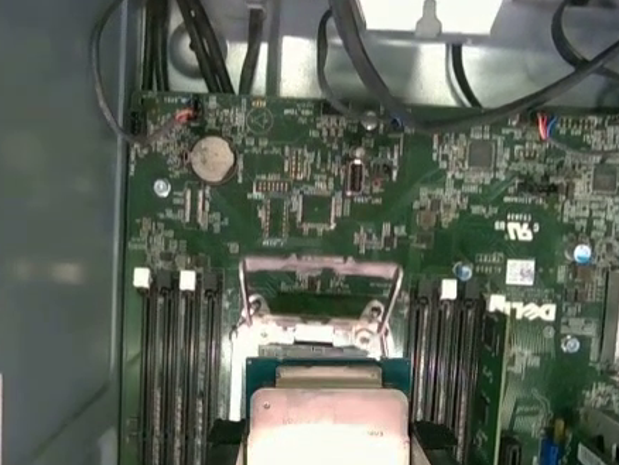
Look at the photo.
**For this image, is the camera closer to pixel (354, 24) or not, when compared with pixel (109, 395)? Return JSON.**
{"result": true}

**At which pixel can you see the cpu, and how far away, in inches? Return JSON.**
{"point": [327, 464], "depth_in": 5.6}

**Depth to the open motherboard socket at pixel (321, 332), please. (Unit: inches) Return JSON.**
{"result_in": 10.2}

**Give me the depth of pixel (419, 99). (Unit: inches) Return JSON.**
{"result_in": 10.7}

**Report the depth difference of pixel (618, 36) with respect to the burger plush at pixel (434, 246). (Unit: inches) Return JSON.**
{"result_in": null}

